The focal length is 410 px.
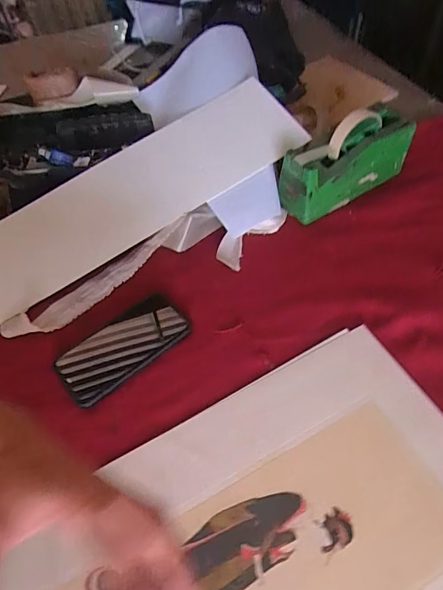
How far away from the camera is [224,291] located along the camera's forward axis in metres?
0.55

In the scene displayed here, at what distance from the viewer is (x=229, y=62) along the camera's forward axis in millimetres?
803

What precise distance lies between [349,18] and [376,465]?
7.942 feet

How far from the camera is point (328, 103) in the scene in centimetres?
80.3

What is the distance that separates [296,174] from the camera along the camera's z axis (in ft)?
1.90

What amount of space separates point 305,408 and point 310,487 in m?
0.08

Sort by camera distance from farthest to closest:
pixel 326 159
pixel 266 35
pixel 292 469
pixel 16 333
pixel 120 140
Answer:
pixel 266 35 → pixel 120 140 → pixel 326 159 → pixel 16 333 → pixel 292 469

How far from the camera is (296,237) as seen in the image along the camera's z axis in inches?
23.78

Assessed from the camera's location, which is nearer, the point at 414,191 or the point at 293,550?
the point at 293,550

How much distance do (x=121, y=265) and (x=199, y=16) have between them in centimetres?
70.6

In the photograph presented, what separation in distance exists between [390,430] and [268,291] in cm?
22.3

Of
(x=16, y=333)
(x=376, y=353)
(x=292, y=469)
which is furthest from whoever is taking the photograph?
(x=16, y=333)

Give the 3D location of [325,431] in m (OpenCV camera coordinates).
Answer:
(0.111, 0.145, 0.432)

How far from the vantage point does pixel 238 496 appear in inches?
15.81

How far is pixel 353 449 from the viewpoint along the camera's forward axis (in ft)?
1.37

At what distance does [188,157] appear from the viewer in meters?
0.69

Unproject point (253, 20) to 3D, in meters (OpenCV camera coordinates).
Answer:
(0.062, -0.540, 0.798)

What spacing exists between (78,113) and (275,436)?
0.63 meters

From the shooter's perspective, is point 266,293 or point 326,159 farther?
point 326,159

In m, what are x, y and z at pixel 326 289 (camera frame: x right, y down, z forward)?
(0.139, -0.007, 0.540)

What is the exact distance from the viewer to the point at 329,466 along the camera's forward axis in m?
0.41

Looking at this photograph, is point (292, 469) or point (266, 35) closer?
point (292, 469)

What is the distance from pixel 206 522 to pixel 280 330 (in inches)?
9.03
